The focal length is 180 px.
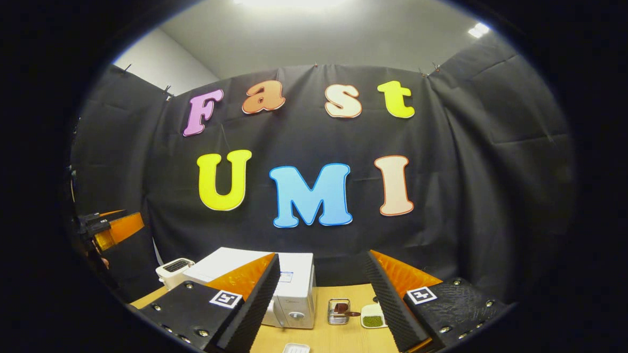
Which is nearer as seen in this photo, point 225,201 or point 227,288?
point 227,288

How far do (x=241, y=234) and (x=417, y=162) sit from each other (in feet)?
3.076

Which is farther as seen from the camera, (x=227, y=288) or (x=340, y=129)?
(x=340, y=129)

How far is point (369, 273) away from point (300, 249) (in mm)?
656

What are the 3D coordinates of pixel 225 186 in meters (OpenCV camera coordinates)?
(-0.422, 0.052, 0.738)

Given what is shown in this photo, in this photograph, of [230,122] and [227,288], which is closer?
[227,288]

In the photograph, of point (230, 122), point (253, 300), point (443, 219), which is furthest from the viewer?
point (230, 122)

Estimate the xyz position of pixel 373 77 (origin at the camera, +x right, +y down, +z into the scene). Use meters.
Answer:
(0.347, -0.679, 0.808)

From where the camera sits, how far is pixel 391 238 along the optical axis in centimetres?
68.5

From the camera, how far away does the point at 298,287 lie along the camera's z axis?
0.371m

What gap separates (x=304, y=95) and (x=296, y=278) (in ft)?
2.979

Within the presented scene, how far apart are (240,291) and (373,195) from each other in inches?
28.40

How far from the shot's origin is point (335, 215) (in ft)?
2.367

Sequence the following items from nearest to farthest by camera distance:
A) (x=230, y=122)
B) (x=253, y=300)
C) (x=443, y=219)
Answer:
(x=253, y=300)
(x=443, y=219)
(x=230, y=122)

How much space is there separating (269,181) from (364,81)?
31.80 inches

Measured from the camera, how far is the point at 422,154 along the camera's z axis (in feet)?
2.369

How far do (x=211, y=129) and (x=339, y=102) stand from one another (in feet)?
2.246

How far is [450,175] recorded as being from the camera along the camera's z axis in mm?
650

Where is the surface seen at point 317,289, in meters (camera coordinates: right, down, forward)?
(0.009, 0.578, 0.609)

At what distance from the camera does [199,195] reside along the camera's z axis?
2.333 feet

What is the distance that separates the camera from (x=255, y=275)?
100 mm

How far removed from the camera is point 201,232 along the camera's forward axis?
0.684 m

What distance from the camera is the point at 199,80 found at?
146.1 centimetres
